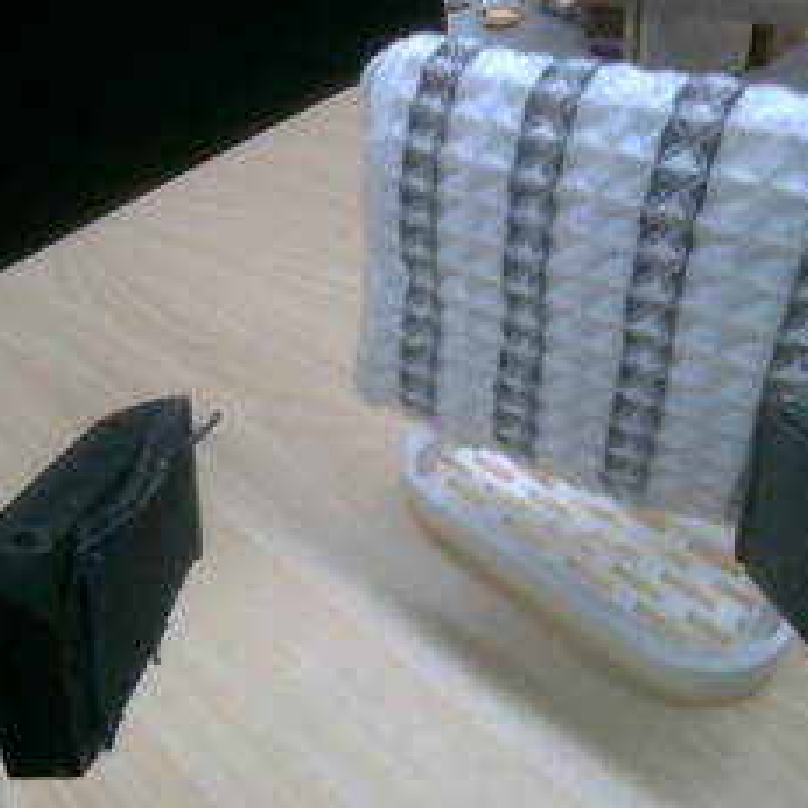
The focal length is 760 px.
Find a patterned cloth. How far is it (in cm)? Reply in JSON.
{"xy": [652, 229], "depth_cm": 17.7}
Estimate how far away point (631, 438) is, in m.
0.21
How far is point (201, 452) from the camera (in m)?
0.38
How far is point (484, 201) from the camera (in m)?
0.20
